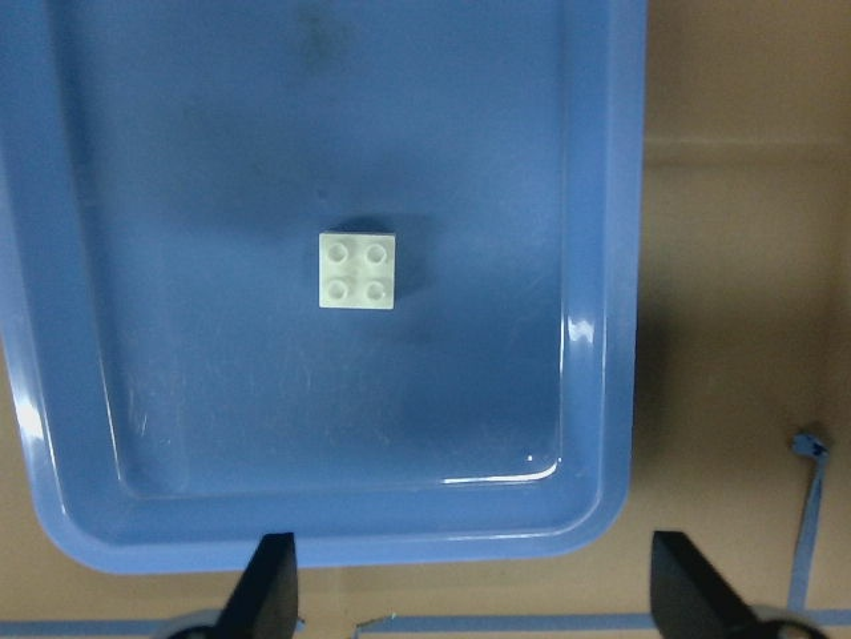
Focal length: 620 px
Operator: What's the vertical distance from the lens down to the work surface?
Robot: around 28.3 cm
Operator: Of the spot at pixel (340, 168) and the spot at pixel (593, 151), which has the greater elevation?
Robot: the spot at pixel (593, 151)
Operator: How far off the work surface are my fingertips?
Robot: around 13.9 cm
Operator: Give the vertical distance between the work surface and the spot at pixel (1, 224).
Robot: around 3.3 cm
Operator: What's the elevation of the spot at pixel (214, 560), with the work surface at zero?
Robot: around 3.1 cm
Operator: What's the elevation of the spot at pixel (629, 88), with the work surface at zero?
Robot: around 3.1 cm
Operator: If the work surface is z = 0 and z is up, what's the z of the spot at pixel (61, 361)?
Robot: around 2.0 cm
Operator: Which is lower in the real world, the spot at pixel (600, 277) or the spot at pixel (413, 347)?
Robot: the spot at pixel (413, 347)
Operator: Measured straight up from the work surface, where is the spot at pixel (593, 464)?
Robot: around 2.4 cm
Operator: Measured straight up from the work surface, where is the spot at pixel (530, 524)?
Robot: around 2.7 cm
